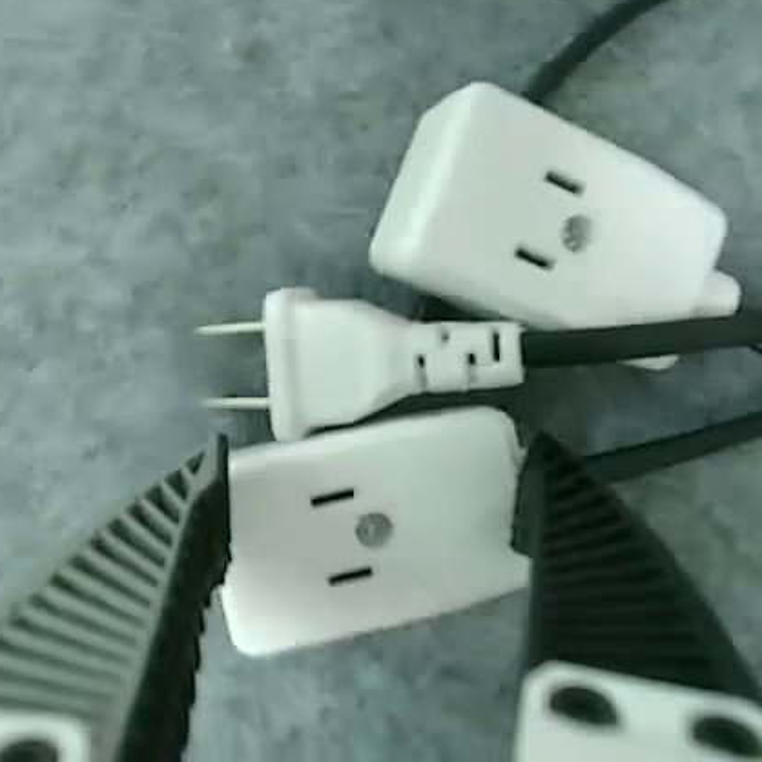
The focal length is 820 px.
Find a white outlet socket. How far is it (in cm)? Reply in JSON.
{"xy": [361, 551], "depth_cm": 12.3}
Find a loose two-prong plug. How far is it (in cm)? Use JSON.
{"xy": [343, 361], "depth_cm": 12.6}
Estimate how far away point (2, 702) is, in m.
0.077
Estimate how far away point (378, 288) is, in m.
0.146
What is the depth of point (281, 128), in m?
0.148
